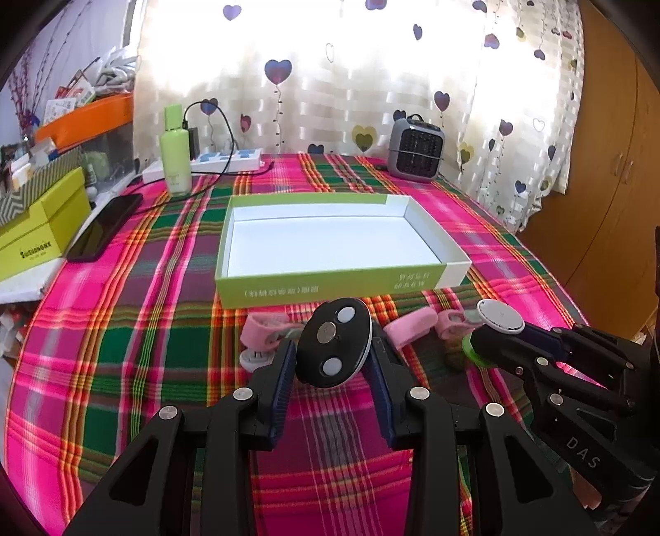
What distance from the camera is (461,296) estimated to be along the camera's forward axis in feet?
0.791

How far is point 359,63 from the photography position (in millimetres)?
449

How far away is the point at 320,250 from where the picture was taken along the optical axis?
10.66 inches

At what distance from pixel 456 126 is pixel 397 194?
384 mm

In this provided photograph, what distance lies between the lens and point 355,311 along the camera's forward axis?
117 millimetres

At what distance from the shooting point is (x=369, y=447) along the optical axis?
0.132 m

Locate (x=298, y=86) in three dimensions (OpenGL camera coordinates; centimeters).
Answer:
(-7.1, 44.0, -45.0)

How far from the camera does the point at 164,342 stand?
166 millimetres

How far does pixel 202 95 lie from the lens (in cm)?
42.4

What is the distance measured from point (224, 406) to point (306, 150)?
610mm

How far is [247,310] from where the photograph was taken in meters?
0.200

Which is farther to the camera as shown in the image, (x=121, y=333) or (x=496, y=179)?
(x=496, y=179)

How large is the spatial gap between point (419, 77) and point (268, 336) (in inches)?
28.49

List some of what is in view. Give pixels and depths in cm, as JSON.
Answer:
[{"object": "plaid tablecloth", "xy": [124, 329], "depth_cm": 16.5}, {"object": "black oval disc", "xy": [333, 342], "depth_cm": 11.1}]

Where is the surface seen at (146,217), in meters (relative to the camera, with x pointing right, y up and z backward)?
(-0.265, 0.092, -0.290)

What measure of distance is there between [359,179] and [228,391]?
416 mm

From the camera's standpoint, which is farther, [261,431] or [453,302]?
[453,302]

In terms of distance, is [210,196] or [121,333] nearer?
[121,333]
